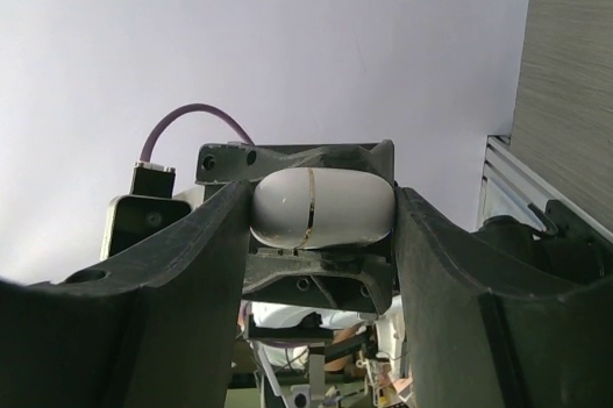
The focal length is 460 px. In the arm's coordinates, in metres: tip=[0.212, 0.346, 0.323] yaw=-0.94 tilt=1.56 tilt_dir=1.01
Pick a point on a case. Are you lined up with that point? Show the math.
Case: pixel (320, 207)
Going straight down, the gripper lands: right of the image
Offset right in the image ≈ 0.018 m, ignoring height (the point only appears left of the landing spot because of the viewpoint)
Offset up in the image ≈ -0.006 m
Image right, in the arm's axes = (cos(yaw), sin(yaw)) = (cos(-0.94), sin(-0.94)) = (0.590, -0.808)
Image up, in the arm's axes = (-sin(yaw), cos(yaw)) = (0.808, 0.590)
Move = offset right * image right + offset up * image up = 0.018 * (0.590, -0.808) + (-0.006) * (0.808, 0.590) = (0.006, -0.018) m
Target = tip + move = (0.212, 0.346) + (0.006, -0.018) = (0.218, 0.328) m
Length of the move = sqrt(0.006^2 + (-0.018)^2) = 0.019 m
Lined up (within 0.02 m)? 0.019 < 0.02, so yes
